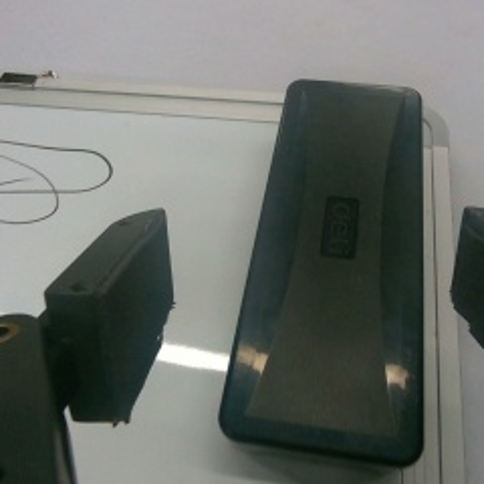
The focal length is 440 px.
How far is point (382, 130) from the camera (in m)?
0.153
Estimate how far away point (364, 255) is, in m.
0.129
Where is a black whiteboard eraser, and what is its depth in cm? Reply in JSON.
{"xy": [321, 394], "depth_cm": 11.0}
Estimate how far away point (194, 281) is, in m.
0.162
